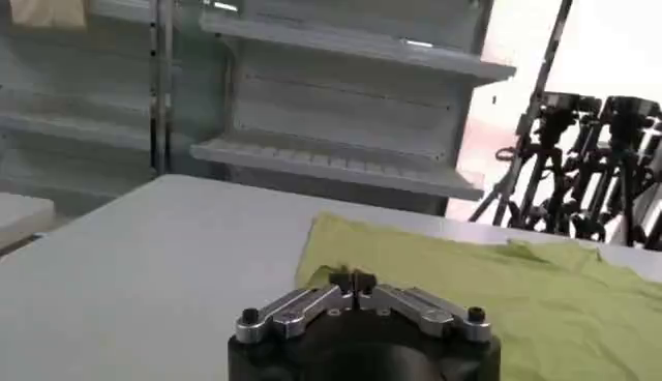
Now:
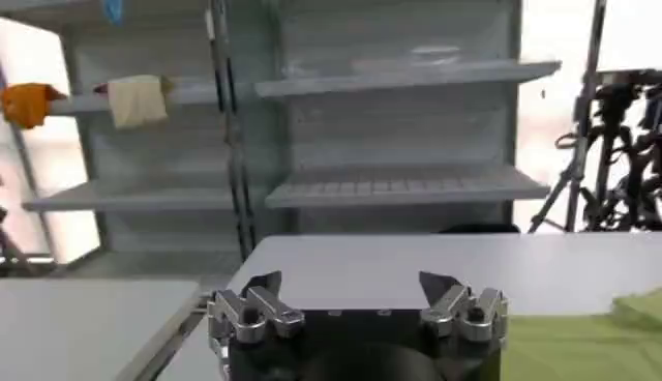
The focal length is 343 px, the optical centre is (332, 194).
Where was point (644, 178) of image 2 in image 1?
[564, 202]
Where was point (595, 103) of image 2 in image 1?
[537, 120]
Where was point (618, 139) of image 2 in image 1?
[550, 159]
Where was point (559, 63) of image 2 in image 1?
[514, 70]
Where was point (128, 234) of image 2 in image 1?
[21, 163]
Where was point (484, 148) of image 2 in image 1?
[430, 145]
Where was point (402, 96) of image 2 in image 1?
[361, 74]
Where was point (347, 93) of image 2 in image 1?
[304, 57]
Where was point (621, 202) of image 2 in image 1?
[540, 220]
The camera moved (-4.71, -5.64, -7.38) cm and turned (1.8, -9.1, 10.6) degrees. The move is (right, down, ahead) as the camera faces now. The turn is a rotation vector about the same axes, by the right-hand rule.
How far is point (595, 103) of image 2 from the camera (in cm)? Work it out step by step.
Same point in image 1: (537, 120)
Lens distortion: small
Corrected for the turn = (537, 120) rotated by (-1.8, 9.1, -10.6) degrees = (598, 78)
Shift in y = 78 - 103 = -25 px
Pixels from centre = 78 - 194 = -116 px
Depth = (focal length * move down - pixels from centre * move ahead) / shift = (343 * (-5.64) - (-116) * (-7.38)) / (-25) = (-1934.52 - 856.08) / (-25) = -2790.6 / (-25) = 111.6 cm
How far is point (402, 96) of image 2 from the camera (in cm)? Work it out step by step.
Same point in image 1: (361, 74)
Lens distortion: small
Corrected for the turn = (361, 74) rotated by (-1.8, 9.1, -10.6) degrees = (394, 75)
Shift in y = 75 - 96 = -21 px
Pixels from centre = 75 - 194 = -119 px
Depth = (focal length * move down - pixels from centre * move ahead) / shift = (343 * (-5.64) - (-119) * (-7.38)) / (-21) = (-1934.52 - 878.22) / (-21) = -2812.74 / (-21) = 133.9 cm
